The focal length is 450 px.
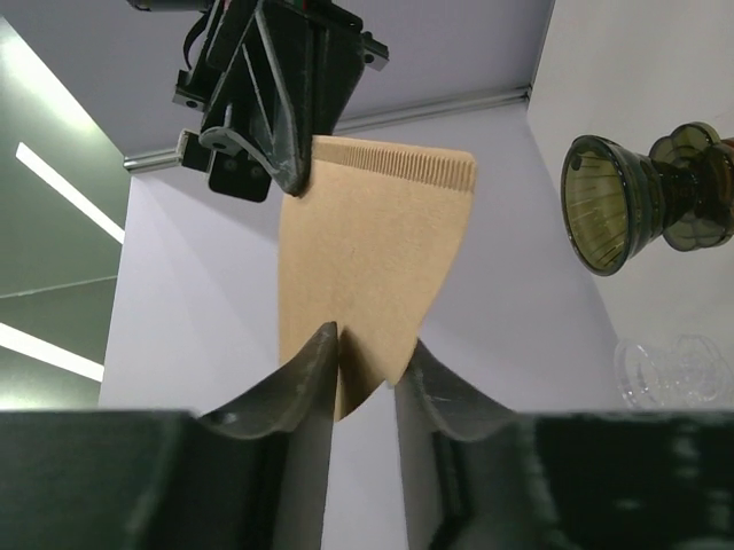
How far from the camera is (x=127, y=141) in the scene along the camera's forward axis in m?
0.984

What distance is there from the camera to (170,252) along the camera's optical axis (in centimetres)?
92.6

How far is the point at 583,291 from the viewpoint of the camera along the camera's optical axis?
0.814 metres

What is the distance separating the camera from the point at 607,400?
72.9 cm

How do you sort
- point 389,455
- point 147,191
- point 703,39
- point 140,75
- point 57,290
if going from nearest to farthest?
point 703,39 < point 389,455 < point 140,75 < point 147,191 < point 57,290

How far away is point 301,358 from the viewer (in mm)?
111

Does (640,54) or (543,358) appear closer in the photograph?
(640,54)

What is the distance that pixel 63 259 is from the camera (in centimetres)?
131.1

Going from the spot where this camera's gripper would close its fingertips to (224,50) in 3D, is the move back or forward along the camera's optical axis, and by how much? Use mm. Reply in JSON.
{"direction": "forward", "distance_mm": 62}

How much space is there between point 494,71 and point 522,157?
0.202 m

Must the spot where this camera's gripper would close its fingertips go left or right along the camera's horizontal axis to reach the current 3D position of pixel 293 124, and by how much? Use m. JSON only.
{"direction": "left", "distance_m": 0.027}

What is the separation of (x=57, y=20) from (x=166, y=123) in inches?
9.76

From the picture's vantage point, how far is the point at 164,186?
39.67 inches

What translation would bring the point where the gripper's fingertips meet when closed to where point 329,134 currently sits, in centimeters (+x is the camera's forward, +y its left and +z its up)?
(2.8, 1.5, 7.5)

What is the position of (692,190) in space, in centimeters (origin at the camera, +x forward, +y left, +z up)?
(31.5, -22.8, 6.2)

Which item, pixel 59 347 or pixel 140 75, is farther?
pixel 59 347

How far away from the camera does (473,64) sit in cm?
95.2

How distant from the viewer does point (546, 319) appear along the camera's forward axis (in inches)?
31.43

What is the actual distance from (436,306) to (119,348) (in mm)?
601

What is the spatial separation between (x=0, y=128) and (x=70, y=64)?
0.501 meters

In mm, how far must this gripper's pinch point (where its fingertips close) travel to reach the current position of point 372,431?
640

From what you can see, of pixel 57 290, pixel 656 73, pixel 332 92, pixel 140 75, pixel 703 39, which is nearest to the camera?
pixel 332 92

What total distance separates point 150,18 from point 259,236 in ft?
1.381

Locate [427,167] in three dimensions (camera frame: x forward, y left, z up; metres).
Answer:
(0.099, -0.012, 0.025)

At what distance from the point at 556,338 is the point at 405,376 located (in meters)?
0.746

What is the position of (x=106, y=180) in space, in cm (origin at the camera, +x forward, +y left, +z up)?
(123.3, 73.6, 27.2)

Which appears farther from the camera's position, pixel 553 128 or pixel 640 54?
pixel 553 128
